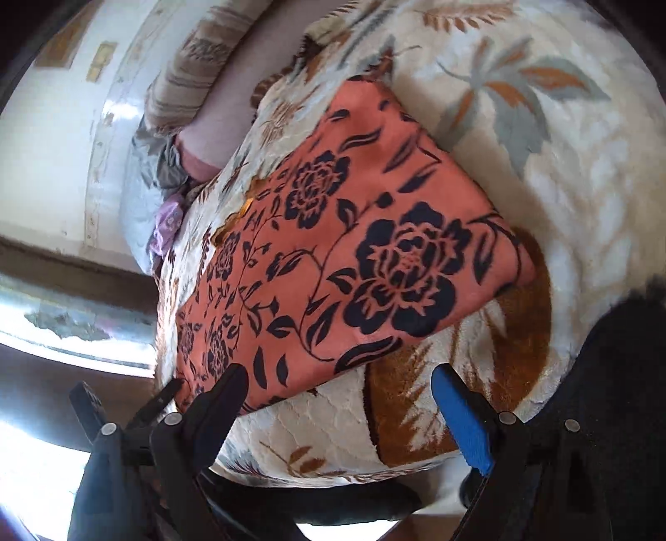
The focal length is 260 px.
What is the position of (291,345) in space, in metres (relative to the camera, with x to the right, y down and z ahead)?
(-0.030, 0.034, 0.162)

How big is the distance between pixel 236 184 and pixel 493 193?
452 mm

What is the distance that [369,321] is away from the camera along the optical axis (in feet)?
0.412

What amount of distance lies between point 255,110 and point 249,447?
698mm

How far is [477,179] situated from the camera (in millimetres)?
119

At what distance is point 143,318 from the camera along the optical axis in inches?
42.05

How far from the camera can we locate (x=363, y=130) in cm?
17.0

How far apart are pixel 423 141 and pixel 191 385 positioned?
1.367 ft

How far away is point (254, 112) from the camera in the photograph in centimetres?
50.8

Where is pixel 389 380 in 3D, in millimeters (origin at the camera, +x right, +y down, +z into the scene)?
(31, 52, 144)

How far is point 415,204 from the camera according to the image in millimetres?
122

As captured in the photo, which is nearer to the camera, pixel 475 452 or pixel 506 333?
pixel 475 452

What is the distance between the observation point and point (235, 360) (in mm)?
223

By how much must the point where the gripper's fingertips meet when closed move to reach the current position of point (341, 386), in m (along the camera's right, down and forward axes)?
(0.002, 0.026, 0.035)

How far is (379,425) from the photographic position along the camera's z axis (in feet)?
0.476

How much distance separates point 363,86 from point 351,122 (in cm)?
4.5

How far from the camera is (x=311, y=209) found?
0.634 feet

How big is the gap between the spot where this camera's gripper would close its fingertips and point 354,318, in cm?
2.5

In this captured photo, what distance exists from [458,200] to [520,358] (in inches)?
3.29

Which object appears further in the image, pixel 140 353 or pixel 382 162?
pixel 140 353

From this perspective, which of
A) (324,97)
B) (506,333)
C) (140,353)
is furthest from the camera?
(140,353)

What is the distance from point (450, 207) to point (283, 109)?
44.5cm

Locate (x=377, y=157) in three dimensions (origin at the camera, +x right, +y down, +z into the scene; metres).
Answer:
(0.026, -0.089, 0.150)

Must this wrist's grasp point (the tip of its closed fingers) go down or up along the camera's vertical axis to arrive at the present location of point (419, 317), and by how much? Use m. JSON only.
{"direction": "up", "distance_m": 0.026}

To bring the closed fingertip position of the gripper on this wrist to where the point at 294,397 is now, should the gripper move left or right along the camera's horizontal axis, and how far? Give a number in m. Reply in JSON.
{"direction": "left", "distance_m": 0.035}

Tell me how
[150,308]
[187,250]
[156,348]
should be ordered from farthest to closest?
[150,308]
[156,348]
[187,250]

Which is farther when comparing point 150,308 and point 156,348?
point 150,308
